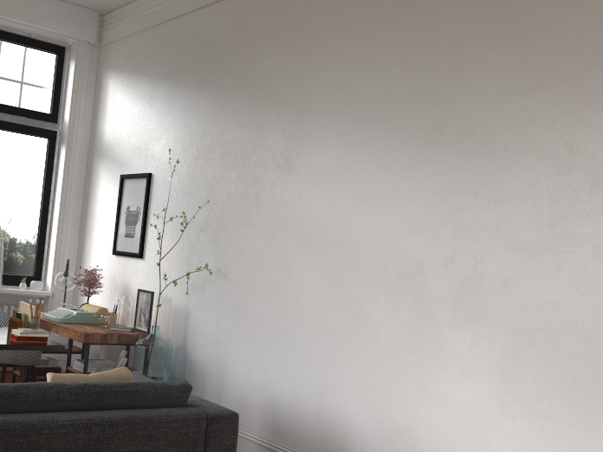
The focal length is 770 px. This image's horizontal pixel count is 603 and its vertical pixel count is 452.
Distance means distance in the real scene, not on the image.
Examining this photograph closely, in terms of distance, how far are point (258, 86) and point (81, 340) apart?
2.51m

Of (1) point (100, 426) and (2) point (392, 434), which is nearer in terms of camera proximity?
(1) point (100, 426)

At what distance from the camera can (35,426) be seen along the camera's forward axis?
11.5 ft

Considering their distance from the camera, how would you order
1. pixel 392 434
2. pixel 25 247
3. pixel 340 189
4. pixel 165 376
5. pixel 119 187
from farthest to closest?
1. pixel 25 247
2. pixel 119 187
3. pixel 165 376
4. pixel 340 189
5. pixel 392 434

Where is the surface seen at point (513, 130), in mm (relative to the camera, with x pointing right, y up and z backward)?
(1119, 505, -4069)

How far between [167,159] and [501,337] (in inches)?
160

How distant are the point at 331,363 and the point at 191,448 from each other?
4.25 feet

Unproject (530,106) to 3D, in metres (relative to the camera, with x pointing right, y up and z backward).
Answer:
(1.19, 0.62, -4.00)

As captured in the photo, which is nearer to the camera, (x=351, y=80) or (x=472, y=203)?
(x=472, y=203)

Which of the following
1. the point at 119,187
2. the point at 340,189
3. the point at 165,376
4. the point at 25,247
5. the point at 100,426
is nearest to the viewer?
the point at 100,426

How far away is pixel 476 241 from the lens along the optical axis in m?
4.17

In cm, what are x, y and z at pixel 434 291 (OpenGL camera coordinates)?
(76, -37, -437)

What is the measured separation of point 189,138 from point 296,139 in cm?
159

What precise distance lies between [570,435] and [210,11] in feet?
15.6

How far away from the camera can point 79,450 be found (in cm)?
362

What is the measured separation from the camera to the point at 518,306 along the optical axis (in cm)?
391

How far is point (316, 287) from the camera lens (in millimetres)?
5205

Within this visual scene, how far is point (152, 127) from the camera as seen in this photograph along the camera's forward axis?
293 inches

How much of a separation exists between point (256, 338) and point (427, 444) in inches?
71.5

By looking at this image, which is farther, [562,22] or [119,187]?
[119,187]

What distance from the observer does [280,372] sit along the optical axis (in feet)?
17.8

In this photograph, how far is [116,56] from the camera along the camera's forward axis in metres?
8.28

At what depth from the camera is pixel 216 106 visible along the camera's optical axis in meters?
6.53
